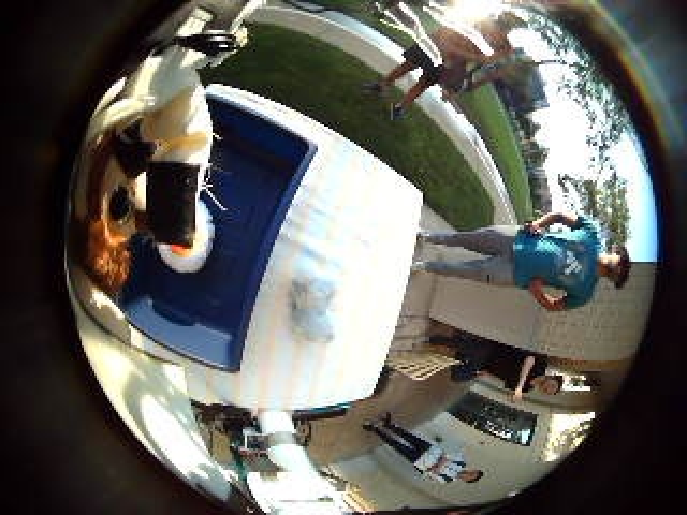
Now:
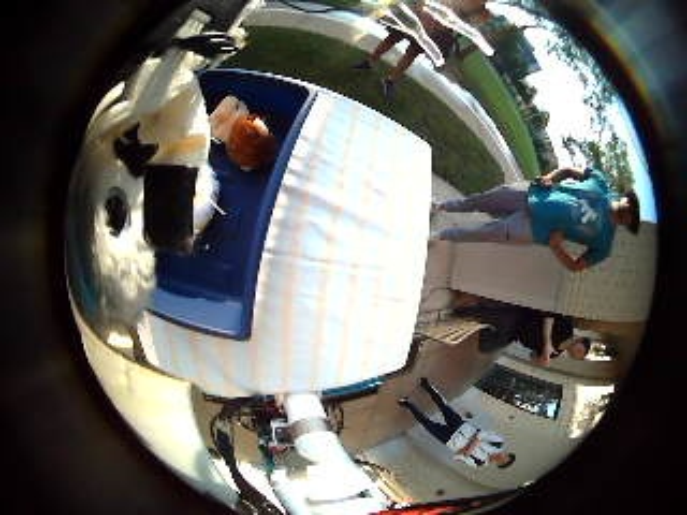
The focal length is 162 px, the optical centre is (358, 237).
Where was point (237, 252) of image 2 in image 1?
[230, 290]
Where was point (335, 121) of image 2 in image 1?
[334, 169]
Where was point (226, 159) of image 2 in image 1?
[225, 200]
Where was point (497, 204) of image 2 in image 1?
[482, 245]
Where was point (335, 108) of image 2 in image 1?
[336, 155]
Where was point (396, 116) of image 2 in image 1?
[397, 148]
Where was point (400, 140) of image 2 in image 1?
[394, 191]
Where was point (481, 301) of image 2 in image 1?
[457, 333]
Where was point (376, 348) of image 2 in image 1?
[348, 378]
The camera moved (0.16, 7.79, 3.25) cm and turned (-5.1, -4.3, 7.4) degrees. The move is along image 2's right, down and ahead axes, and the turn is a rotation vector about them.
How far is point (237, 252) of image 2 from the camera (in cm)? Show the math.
Match in image 1: (230, 290)
Lens distortion: too large to triangulate
Depth: about 23.3 cm
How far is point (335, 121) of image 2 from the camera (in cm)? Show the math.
Match in image 1: (334, 169)
Lens distortion: too large to triangulate
Depth: about 31.8 cm
